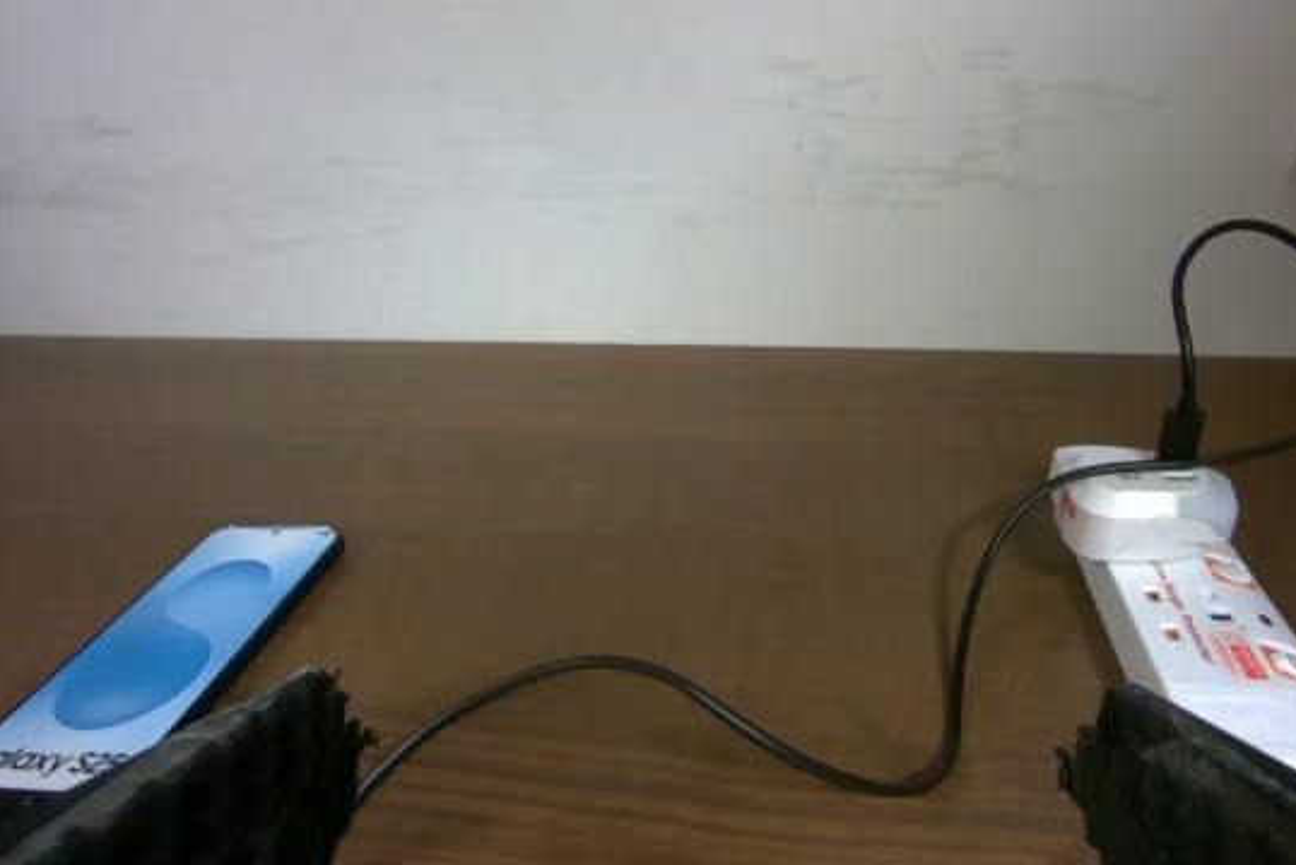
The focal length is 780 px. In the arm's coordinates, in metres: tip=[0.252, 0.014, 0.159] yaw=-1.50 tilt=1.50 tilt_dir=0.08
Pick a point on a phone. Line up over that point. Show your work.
Phone: at (160, 663)
Where the gripper would land: below the image
Gap right in the image ≈ -0.245 m
Gap up in the image ≈ 0.170 m
Image right, in the arm's axes = (cos(yaw), sin(yaw)) = (cos(-1.50), sin(-1.50)) = (0.071, -0.997)
Image up, in the arm's axes = (-sin(yaw), cos(yaw)) = (0.997, 0.071)
Move = gap right × image right + gap up × image up = -0.245 × (0.071, -0.997) + 0.170 × (0.997, 0.071) = (0.152, 0.256) m
New position = tip + move = (0.252, 0.014) + (0.152, 0.256) = (0.404, 0.270) m
Length of the move = √(0.152² + 0.256²) = 0.298 m
Lined up before the move (within 0.02 m)? 0.298 ≥ 0.02, so no
